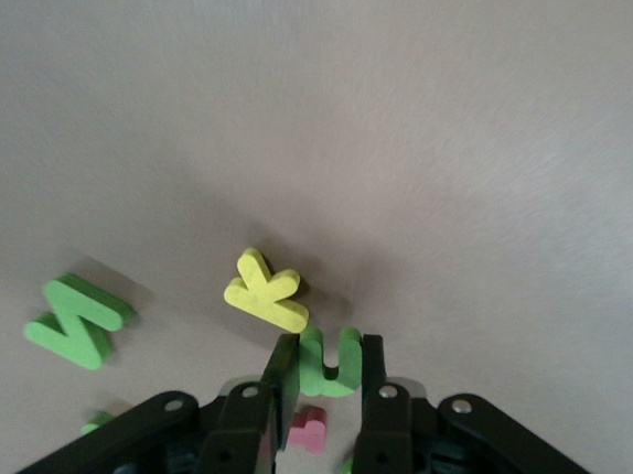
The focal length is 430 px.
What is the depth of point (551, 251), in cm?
16.5
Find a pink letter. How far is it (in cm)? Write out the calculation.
Position in the image: (307, 427)
Edges: (305, 448), (311, 407)
Apparent span = √((311 − 305)² + (448 − 407)²) = 41 px
Real span ≈ 1.6 cm
Depth = focal length × real span ÷ apparent span = 430 × 1.6 ÷ 41 = 16.8 cm
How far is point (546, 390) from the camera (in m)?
0.180
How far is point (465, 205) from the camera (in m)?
0.160
